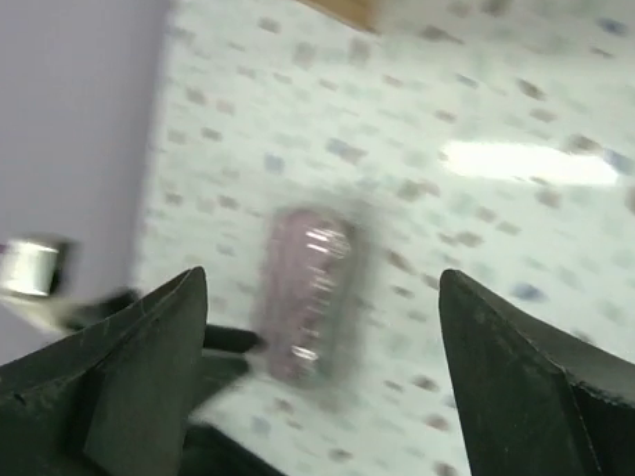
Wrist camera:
Q1. Estimate the camera's range to the surface at (627, 79).
A1. roughly 13.6 inches

Q2. In the actual world, the surface at (148, 168) is how far from the surface at (450, 400)?
A2. roughly 20.5 inches

Q3. How far does the camera sit from the surface at (415, 18)?
A3. roughly 18.2 inches

Q4. What depth would a depth sensor at the camera report for the surface at (20, 451)?
A4. roughly 2.4 inches

Q5. How far off is the surface at (325, 385) from whoever took this picture?
A5. roughly 20.3 inches

Q6. Checking: how far is the surface at (437, 199) from the surface at (415, 18)?
A6. roughly 6.3 inches

Q7. Estimate how far from the lens the surface at (148, 168) is.
A7. roughly 29.8 inches

